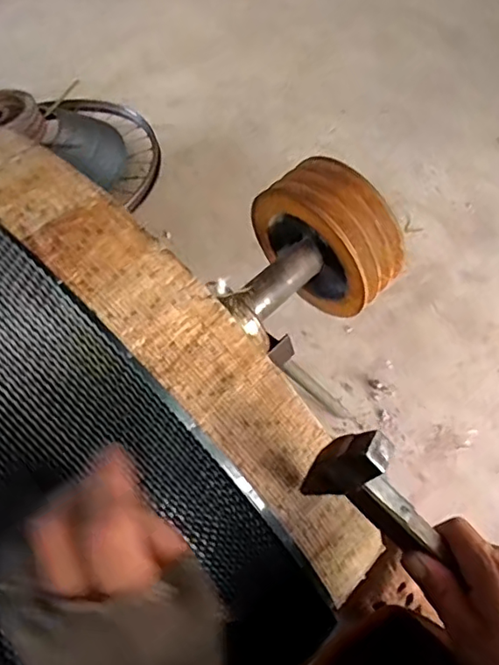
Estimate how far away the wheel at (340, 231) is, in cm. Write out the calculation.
Opposite edges: (277, 179), (380, 293)
Physical size ≈ 20.3 cm
Apparent size = √((380 − 277)² + (293 − 179)²) = 154 px
Focal length ≈ 570 px
Depth = focal length × physical size ÷ apparent size = 570 × 20.3 ÷ 154 = 75.1 cm
